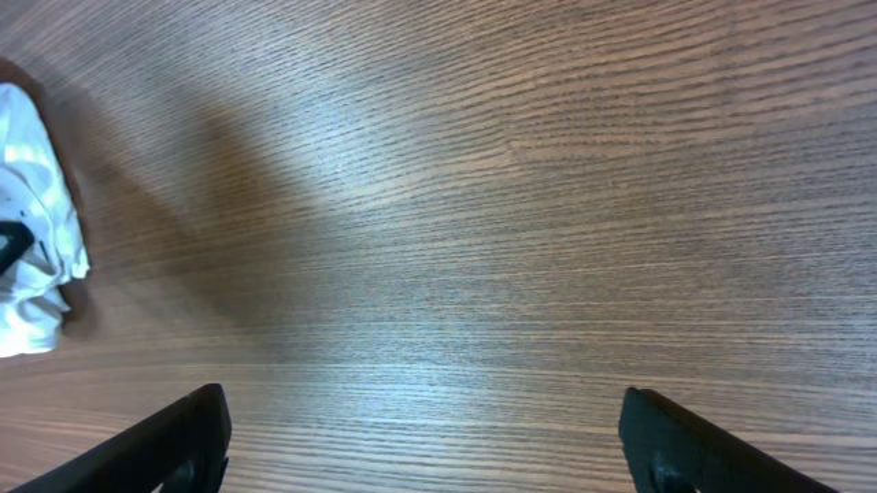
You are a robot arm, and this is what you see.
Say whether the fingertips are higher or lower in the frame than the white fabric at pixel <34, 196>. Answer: Lower.
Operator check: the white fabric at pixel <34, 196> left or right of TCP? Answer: Left.
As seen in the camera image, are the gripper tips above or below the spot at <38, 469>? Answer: Above.
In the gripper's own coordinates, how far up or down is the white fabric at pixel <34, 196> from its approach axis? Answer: Down: 0.023 m.
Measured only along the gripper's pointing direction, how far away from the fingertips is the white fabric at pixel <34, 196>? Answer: 0.211 m.
